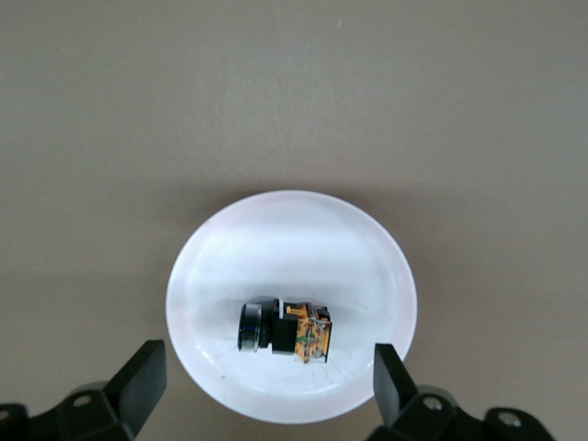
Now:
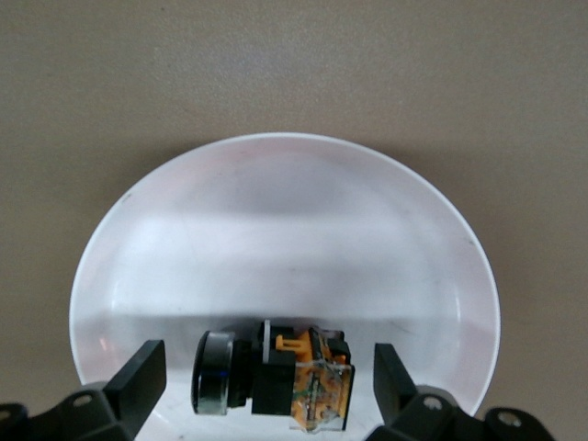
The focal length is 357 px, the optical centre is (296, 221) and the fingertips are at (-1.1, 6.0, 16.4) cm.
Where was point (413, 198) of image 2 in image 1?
[366, 227]
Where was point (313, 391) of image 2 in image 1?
[308, 337]
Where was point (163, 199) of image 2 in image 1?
[223, 225]
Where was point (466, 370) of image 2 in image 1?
[398, 328]
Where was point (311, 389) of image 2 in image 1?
[307, 335]
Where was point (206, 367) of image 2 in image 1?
[246, 324]
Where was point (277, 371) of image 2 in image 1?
[287, 324]
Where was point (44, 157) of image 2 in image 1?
[153, 197]
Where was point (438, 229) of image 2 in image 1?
[382, 245]
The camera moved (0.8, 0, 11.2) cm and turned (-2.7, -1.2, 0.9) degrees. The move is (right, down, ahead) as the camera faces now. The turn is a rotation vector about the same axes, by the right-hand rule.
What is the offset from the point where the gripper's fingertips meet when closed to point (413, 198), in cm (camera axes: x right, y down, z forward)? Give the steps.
Same point in image 1: (366, 227)
Lens distortion: small
Corrected for the turn = (366, 227) rotated by (2.7, 1.2, -0.9) degrees = (374, 209)
Shift in x = 374 - 413 = -39 px
Pixels from centre = 374 - 296 = 78 px
Depth = (focal length * move right - pixels from centre * move ahead) / shift = (357 * 0.8 - 78 * 11.2) / (-39) = (285.6 - 873.6) / (-39) = -588 / (-39) = 15.1 cm
Right of the camera = (x - centre x) * depth / focal length = (413 - 296) * 15.1 / 357 = 4.9 cm
Down from the camera = (y - centre y) * depth / focal length = (198 - 221) * 15.1 / 357 = -1.0 cm
From the fingertips = (right, down, depth) - fingertips = (4.9, -1.0, 15.1) - (-1.1, 6.0, 16.4) = (6.0, -7.0, -1.3) cm
Between the fingers? no
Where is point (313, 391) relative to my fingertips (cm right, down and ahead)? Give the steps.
Same point in image 1: (308, 337)
Lens distortion: small
Corrected for the turn = (308, 337) rotated by (2.7, 1.2, -0.9) degrees = (317, 319)
Shift in y = 319 - 391 = -72 px
Pixels from centre = 319 - 221 = 98 px
Depth = (focal length * move down - pixels from centre * move ahead) / shift = (357 * 0 - 98 * 11.2) / (-72) = (0 - 1097.6) / (-72) = -1097.6 / (-72) = 15.2 cm
Right of the camera = (x - centre x) * depth / focal length = (313 - 296) * 15.2 / 357 = 0.7 cm
Down from the camera = (y - centre y) * depth / focal length = (391 - 221) * 15.2 / 357 = 7.2 cm
From the fingertips = (right, down, depth) - fingertips = (0.7, 7.2, 15.2) - (-1.1, 6.0, 16.4) = (1.8, 1.2, -1.2) cm
Between the fingers? maybe
